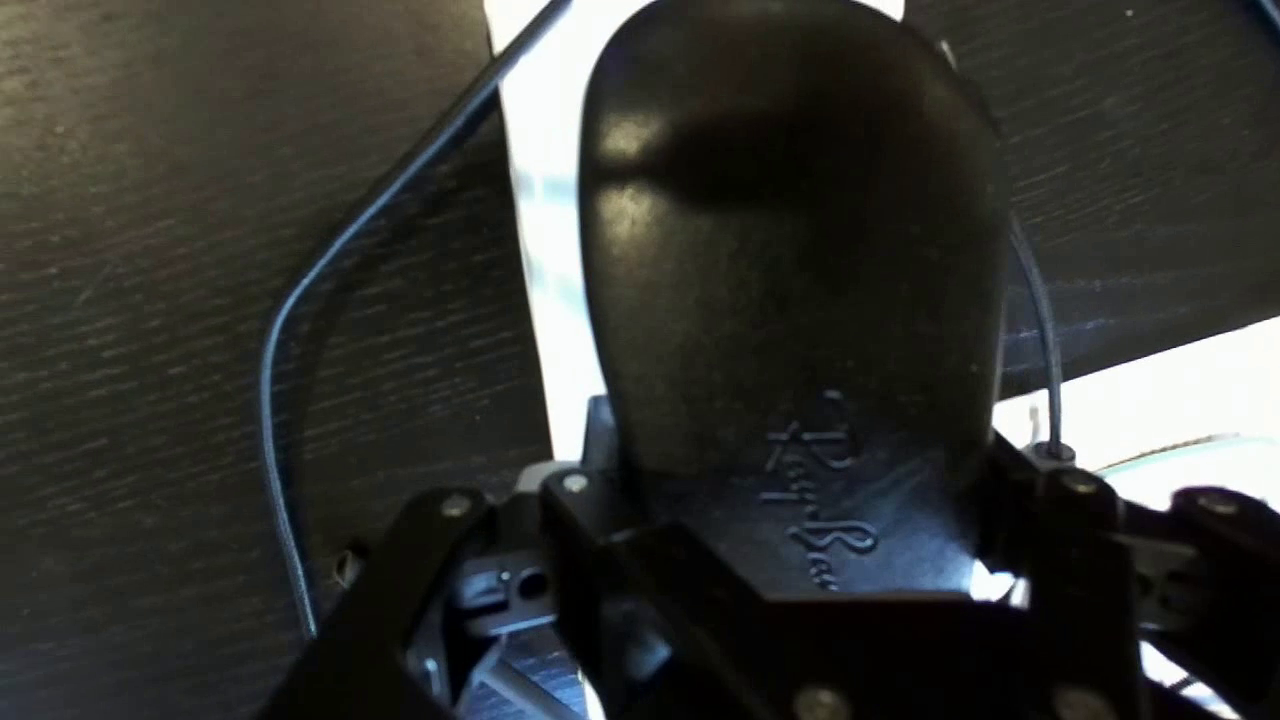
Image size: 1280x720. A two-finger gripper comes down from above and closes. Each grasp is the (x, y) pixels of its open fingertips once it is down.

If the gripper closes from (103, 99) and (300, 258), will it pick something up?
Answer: No

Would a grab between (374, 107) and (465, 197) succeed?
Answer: Yes

